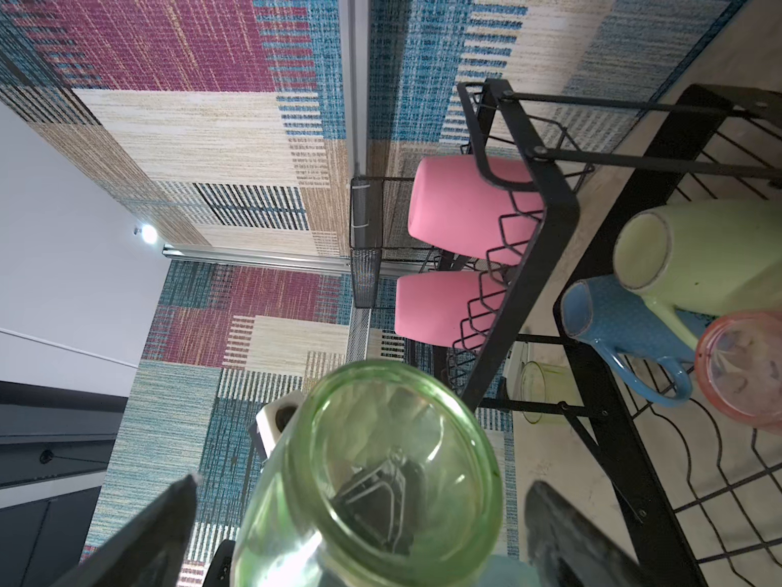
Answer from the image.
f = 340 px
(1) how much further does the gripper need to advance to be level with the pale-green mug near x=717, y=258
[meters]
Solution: Around 0.156 meters to go.
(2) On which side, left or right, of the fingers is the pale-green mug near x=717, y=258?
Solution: Right!
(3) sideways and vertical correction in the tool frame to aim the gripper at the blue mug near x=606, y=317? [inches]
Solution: You'd move 9.0 inches to the right and 2.7 inches down.
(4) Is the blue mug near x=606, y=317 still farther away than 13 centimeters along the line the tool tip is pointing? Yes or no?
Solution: yes
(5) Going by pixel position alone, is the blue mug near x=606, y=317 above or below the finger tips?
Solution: The blue mug near x=606, y=317 appears above the finger tips in the camera image.
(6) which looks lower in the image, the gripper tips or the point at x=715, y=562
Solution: The point at x=715, y=562 is lower in the image.
